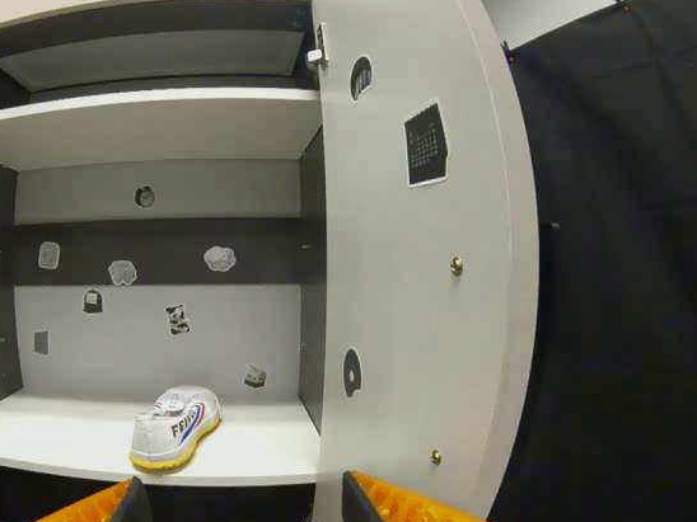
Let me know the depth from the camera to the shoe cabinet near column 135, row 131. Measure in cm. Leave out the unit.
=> 46.3
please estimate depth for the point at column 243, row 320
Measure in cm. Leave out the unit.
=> 67.0
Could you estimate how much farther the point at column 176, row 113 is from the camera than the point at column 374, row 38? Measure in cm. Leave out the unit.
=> 17.2
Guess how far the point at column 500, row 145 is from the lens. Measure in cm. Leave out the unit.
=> 14.9
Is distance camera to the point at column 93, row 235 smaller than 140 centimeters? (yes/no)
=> Yes
